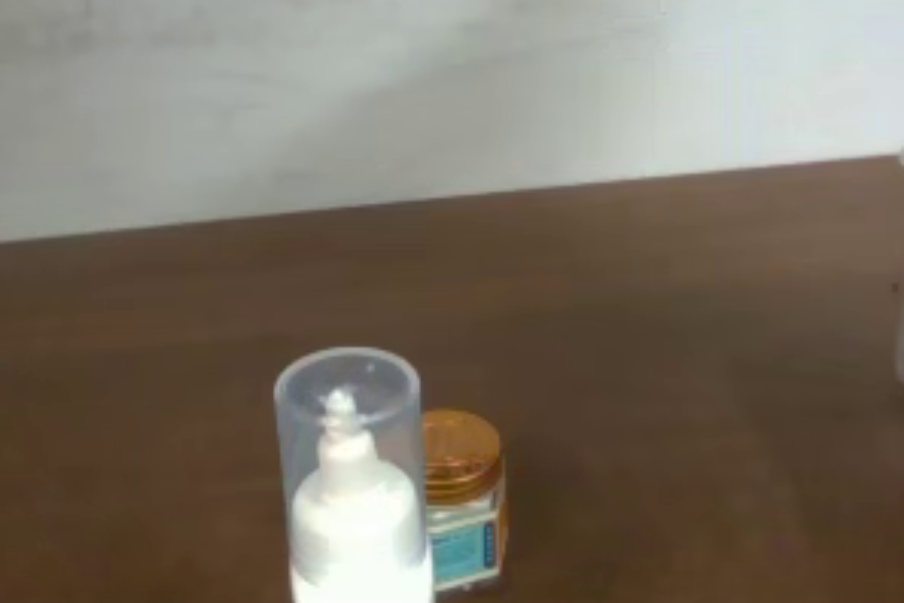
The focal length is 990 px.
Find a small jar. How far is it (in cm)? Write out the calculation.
Position in the image: (461, 440)
Opposite edges: (460, 413), (470, 587)
Span in pixels = √((470 - 460)² + (587 - 413)²) = 174 px
Real span ≈ 5.9 cm
Distance = focal length × real span / span in pixels = 990 × 5.9 / 174 = 33.6 cm
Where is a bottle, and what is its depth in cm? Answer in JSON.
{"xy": [348, 391], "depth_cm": 19.2}
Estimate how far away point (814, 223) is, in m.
0.556
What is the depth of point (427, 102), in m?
0.604
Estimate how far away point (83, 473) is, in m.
0.415
